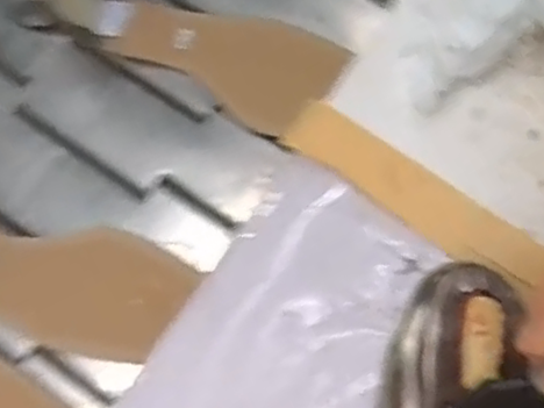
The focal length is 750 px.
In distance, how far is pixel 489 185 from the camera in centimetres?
42.2

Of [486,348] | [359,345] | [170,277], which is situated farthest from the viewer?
[170,277]

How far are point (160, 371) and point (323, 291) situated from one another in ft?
0.324

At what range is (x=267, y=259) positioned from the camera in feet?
1.507

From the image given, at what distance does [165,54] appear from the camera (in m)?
0.540

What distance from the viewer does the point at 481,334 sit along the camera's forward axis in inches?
13.01

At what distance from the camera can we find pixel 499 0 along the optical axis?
1.303 feet

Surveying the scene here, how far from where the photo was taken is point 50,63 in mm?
580

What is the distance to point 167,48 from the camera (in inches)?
21.23

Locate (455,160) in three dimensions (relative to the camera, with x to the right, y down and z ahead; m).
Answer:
(0.107, -0.025, 0.429)

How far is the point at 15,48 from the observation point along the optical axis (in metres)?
0.581

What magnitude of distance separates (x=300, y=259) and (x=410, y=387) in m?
0.141

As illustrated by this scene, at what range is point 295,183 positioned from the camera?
49.5cm

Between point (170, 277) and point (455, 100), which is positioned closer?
point (455, 100)

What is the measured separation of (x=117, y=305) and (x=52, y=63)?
0.190m

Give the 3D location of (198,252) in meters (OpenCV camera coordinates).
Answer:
(-0.045, 0.030, 0.509)

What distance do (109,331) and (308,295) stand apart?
143mm

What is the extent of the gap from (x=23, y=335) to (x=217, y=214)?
14.0 cm

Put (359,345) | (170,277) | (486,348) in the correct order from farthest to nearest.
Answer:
(170,277)
(359,345)
(486,348)

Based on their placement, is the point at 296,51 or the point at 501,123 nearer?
the point at 501,123

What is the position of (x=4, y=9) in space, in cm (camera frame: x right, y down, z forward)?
(-19.3, -14.4, 58.3)
